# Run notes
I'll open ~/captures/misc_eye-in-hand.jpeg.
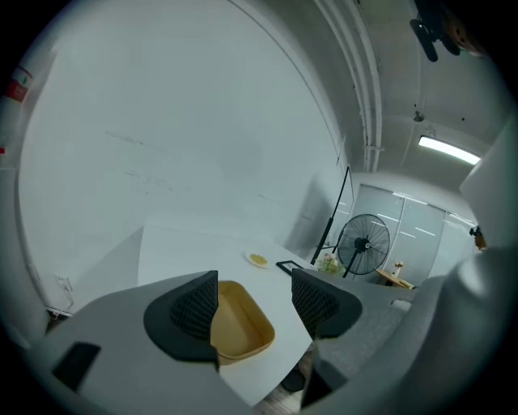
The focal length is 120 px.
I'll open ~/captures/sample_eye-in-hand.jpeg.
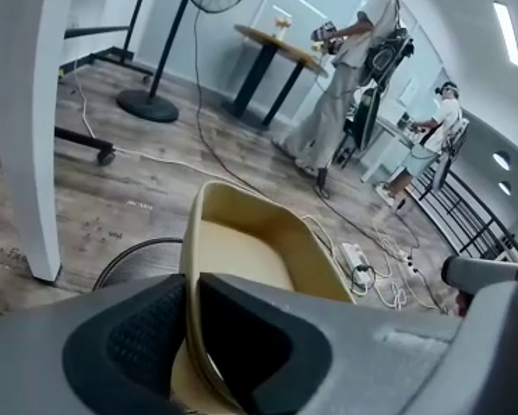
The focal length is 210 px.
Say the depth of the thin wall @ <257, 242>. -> around 20.0 centimeters
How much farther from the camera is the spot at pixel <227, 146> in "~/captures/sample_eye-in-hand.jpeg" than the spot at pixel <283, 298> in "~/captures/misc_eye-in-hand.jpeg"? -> 95.1 centimeters
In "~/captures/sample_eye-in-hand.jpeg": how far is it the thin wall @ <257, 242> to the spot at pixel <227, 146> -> around 119.4 centimeters
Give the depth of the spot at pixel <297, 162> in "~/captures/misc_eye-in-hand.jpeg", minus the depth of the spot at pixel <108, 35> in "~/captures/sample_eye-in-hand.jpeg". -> -23.8 centimeters
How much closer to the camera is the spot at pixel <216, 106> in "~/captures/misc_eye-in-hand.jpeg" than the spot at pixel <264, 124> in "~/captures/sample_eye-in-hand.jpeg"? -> 174.8 centimeters
